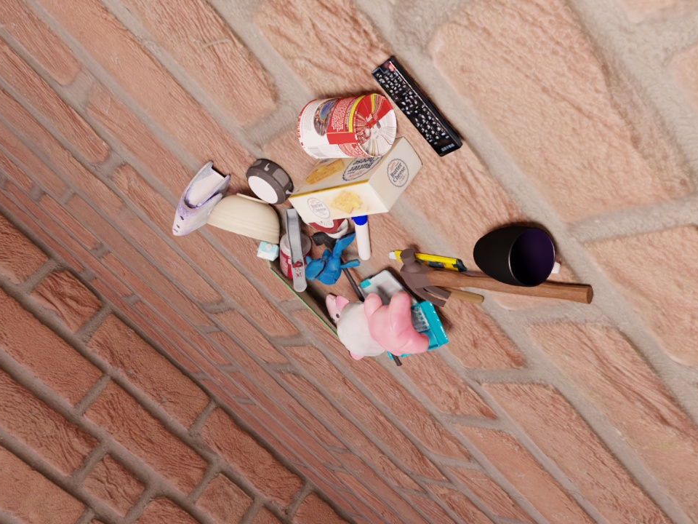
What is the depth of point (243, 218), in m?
1.303
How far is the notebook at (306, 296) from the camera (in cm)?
149.1
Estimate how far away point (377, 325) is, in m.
1.230
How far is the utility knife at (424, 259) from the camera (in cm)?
116.9
